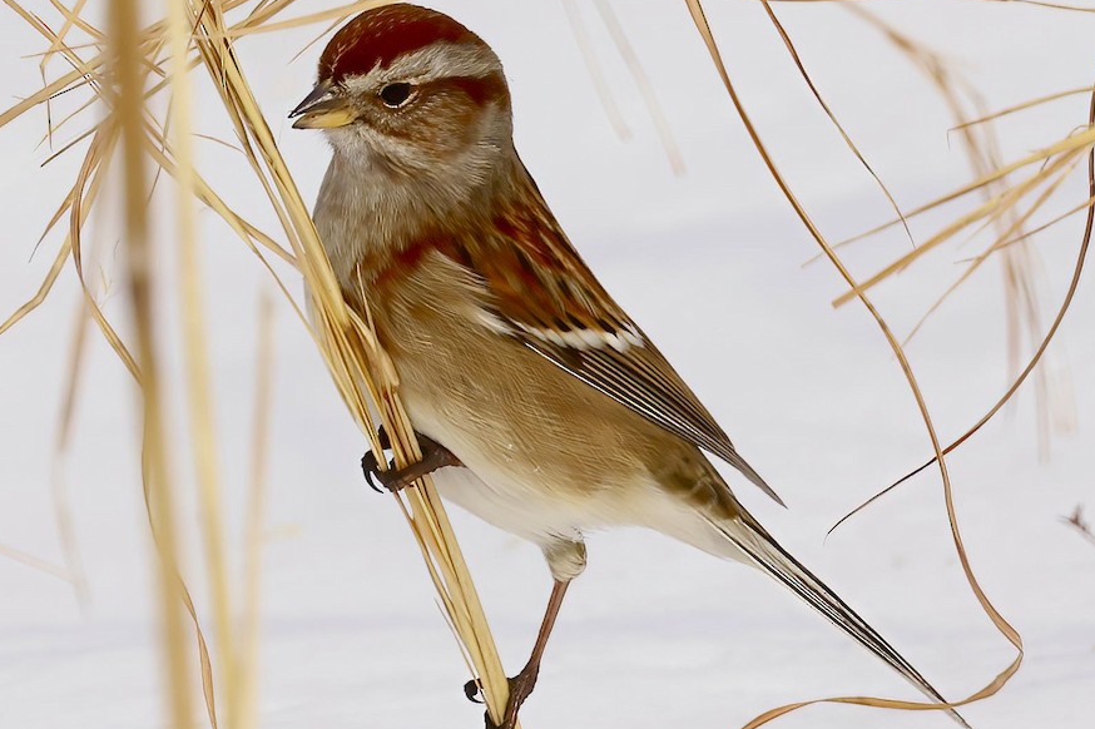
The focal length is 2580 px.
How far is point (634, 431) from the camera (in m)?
0.398
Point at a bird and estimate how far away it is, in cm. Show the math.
Position in the image: (511, 328)
Edges: (331, 39), (956, 719)
Apparent span = sqrt((956 - 331)**2 + (719 - 39)**2) = 924 px
Actual span ~ 14.0 cm
Distance = focal length * actual span / apparent span = 2580 * 14.0 / 924 = 39.1 cm
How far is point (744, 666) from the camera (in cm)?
45.1
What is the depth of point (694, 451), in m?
0.407
